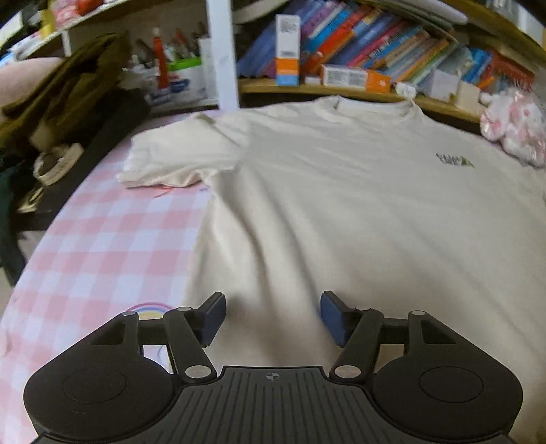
**Question:** depth of the spot at (159, 31)
**Answer:** ~33.4 cm

**Question:** Next: depth of the bookshelf near (375, 44) minus depth of the small dark logo near (454, 161).
**Answer:** ~8.6 cm

**Question:** Let me know the depth of the pink checked cloth near (113, 246).
**Answer:** ~20.2 cm

**Question:** From where this photo was taken, how far away is the cream T-shirt near (341, 205)?
**Answer:** ~23.1 cm

**Question:** The white post near (222, 51) is it farther from camera than the spot at (114, 192)? Yes or no?
**Answer:** Yes

**Question:** Tell me the distance between the camera and the spot at (296, 309).
**Answer:** ~15.9 cm

